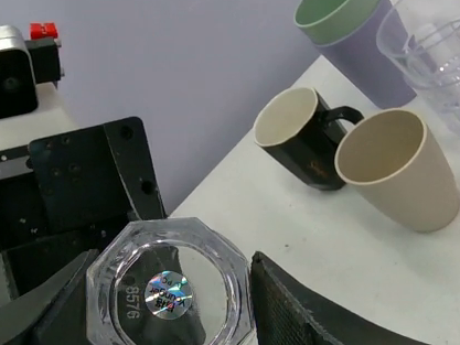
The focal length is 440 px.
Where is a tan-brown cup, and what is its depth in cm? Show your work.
Pixel: (392, 159)
Opposite edges: (355, 126), (457, 212)
Size in the image = sqrt((457 - 355)^2 + (212 - 126)^2) = 133 px
Physical size: about 11.8 cm
Distance = focal length * physical size / size in the image = 440 * 11.8 / 133 = 39.0 cm
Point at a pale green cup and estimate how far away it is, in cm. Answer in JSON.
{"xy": [328, 23], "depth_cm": 42.7}
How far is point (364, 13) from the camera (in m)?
0.421
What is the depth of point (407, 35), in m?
0.392
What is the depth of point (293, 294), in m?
0.102
